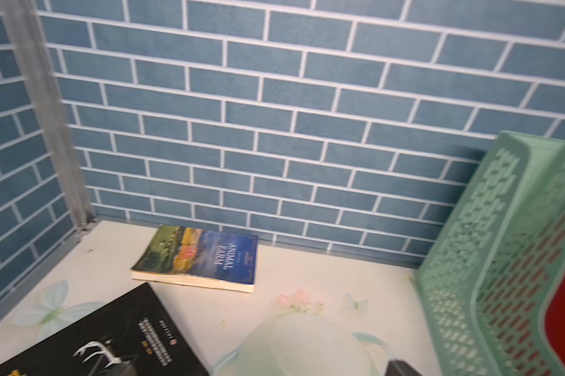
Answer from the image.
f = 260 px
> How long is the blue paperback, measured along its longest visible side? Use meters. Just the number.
0.207
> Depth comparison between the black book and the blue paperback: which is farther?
blue paperback
